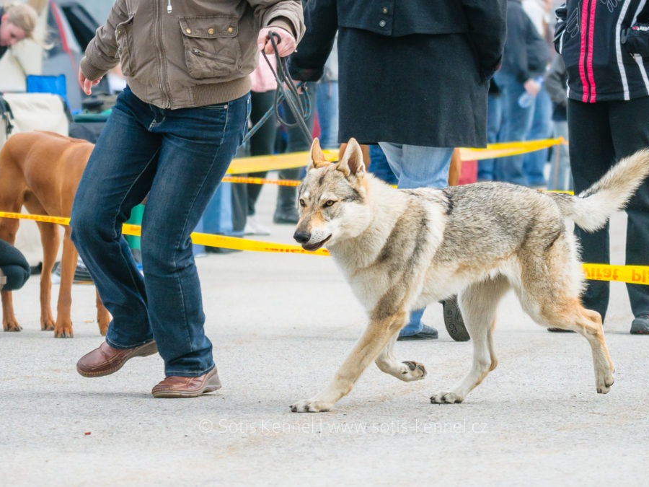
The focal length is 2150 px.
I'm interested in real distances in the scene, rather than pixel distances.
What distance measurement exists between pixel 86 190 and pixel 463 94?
2.79 m

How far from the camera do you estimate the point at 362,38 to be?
10.4 m

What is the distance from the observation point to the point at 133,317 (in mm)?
8757

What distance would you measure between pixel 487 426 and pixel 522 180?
703 inches

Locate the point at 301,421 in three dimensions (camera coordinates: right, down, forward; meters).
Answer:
(-0.08, 0.65, 7.80)

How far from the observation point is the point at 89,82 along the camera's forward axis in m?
8.90

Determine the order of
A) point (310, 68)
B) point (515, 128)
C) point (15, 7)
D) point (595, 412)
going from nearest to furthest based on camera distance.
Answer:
point (595, 412) < point (310, 68) < point (15, 7) < point (515, 128)

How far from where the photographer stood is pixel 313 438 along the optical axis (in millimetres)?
7333

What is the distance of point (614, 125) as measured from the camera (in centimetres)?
1133

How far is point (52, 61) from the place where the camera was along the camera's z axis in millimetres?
24481

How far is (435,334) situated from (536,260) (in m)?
2.75

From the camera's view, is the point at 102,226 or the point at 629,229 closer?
the point at 102,226

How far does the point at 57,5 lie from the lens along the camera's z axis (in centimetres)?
2451

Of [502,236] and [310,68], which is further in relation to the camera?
[310,68]

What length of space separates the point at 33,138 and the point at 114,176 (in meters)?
4.50

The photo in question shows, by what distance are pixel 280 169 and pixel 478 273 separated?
10.2m

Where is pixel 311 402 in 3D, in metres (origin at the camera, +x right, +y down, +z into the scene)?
(-0.05, 0.60, 8.08)

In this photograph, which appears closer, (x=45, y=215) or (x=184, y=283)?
(x=184, y=283)

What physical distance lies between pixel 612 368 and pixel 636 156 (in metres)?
1.29

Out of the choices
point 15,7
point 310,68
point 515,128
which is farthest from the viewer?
point 515,128

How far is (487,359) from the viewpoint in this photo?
349 inches

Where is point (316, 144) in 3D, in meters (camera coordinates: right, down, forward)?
(-0.03, -0.40, 8.66)

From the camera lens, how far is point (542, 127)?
2715 cm
